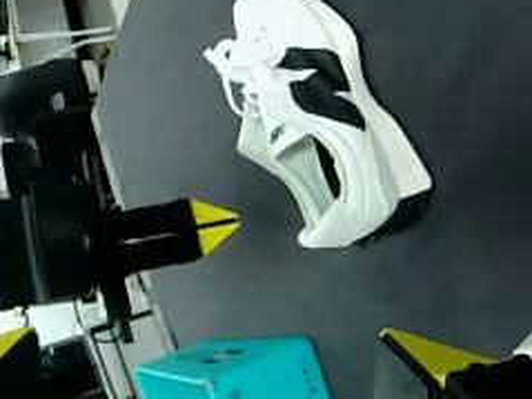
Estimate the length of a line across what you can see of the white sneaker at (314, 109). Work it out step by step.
Real size ~ 13.1 cm
Endpoints: (239, 150), (364, 83)
Size in pixels = sqrt((364 - 239)**2 + (150 - 83)**2) = 142 px
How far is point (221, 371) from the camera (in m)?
0.554
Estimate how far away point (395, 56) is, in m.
0.386
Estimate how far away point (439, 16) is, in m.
0.334
